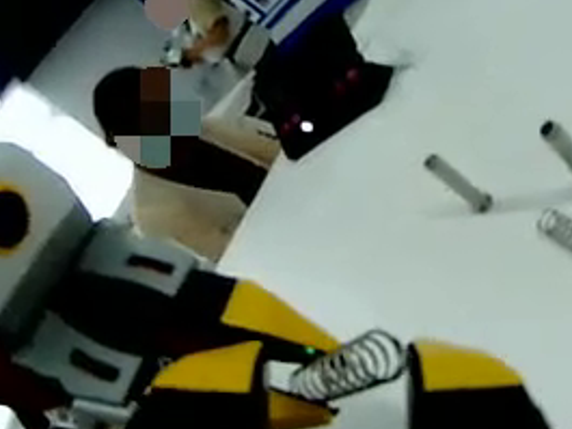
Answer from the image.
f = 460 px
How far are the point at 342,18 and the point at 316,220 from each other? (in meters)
0.273 m
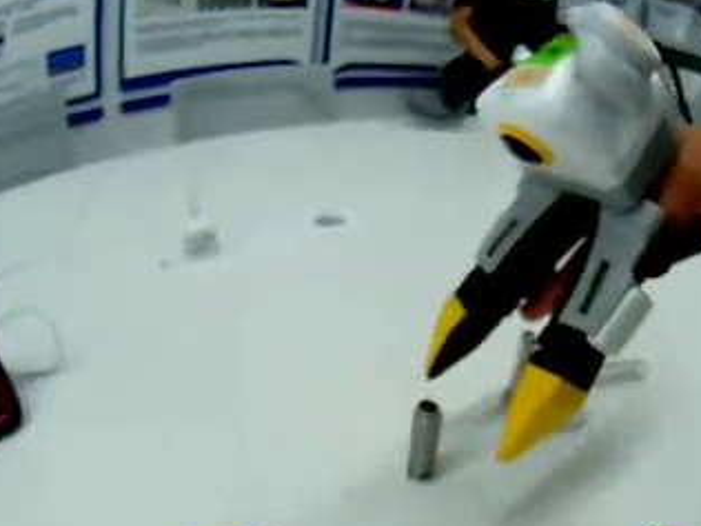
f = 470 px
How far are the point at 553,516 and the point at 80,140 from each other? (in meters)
2.162 m
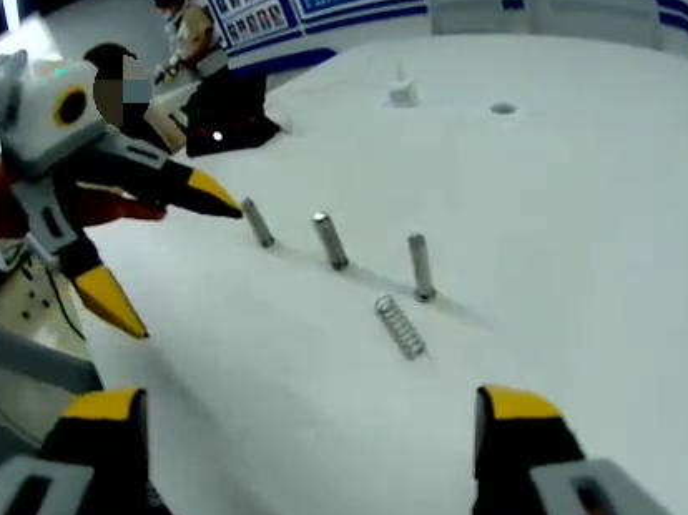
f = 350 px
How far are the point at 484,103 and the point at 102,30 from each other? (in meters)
4.612 m
